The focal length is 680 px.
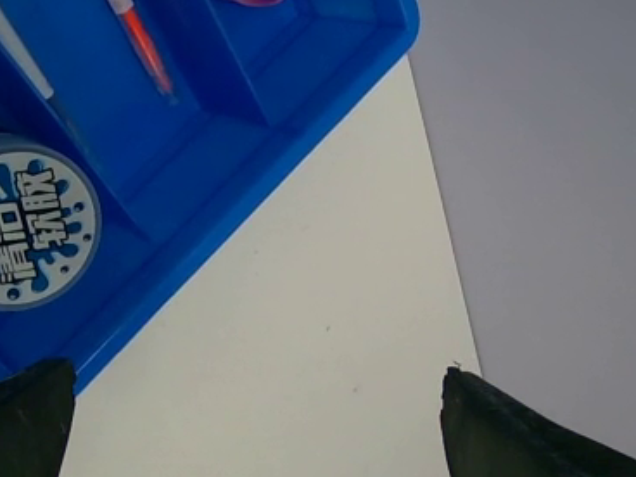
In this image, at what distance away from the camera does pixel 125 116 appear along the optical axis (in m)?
0.340

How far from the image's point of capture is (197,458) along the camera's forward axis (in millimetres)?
456

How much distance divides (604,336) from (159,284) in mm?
398

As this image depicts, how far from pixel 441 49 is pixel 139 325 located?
0.942 feet

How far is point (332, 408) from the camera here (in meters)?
0.551

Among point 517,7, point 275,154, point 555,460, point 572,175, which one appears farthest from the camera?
point 572,175

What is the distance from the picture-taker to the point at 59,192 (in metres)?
0.251

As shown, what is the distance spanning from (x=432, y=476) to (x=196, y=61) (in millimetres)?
546

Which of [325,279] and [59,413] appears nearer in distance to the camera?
[59,413]

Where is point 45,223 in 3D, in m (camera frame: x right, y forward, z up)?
(-0.102, 0.251, 0.006)

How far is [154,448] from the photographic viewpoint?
42.5cm

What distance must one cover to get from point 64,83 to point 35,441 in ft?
0.755

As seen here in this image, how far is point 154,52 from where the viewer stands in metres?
0.334

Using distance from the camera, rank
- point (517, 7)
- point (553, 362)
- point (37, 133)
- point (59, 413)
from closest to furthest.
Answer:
point (59, 413), point (37, 133), point (517, 7), point (553, 362)

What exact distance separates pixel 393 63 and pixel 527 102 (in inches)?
5.25

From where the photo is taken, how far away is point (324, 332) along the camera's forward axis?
51.2cm

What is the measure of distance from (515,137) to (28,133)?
1.038 feet

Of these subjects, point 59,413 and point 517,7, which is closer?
point 59,413

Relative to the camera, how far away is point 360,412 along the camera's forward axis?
1.912 feet

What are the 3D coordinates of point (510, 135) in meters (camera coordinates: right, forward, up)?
(0.129, 0.473, 0.068)

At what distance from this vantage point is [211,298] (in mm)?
422

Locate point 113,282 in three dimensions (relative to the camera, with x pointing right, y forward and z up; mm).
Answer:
(-91, 297, -20)

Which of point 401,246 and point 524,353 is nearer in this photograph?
point 401,246
